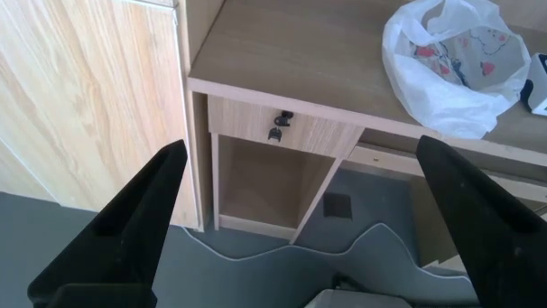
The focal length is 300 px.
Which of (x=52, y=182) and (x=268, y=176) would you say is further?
(x=268, y=176)

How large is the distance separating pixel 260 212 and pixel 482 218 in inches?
36.76

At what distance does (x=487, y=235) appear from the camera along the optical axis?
3.49 inches

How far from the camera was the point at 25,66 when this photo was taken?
51.3 centimetres

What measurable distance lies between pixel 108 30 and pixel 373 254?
106.2 cm

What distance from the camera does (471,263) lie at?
95mm

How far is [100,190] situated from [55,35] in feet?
1.618

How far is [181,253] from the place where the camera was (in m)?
1.002

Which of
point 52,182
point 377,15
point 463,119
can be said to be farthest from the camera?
point 52,182

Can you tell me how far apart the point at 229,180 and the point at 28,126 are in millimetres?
575

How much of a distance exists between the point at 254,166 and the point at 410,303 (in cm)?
72.8

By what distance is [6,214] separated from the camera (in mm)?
983

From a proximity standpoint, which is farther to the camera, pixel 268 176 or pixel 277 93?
pixel 268 176

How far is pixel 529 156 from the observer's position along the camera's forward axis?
0.541m

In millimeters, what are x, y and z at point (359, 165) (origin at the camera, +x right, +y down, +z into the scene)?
(367, 54, 1276)

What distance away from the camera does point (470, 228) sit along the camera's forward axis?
3.79 inches

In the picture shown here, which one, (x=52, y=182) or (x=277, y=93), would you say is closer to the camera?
(x=277, y=93)

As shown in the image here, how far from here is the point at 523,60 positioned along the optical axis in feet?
1.964

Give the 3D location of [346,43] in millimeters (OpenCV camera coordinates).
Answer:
(153, -232, 636)

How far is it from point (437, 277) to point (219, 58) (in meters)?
1.094

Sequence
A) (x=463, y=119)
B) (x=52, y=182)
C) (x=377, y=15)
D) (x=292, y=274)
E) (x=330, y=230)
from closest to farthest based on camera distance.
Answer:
1. (x=463, y=119)
2. (x=377, y=15)
3. (x=52, y=182)
4. (x=292, y=274)
5. (x=330, y=230)

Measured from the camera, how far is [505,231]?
83 millimetres

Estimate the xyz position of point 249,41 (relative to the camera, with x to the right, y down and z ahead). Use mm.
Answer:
(-48, -219, 584)
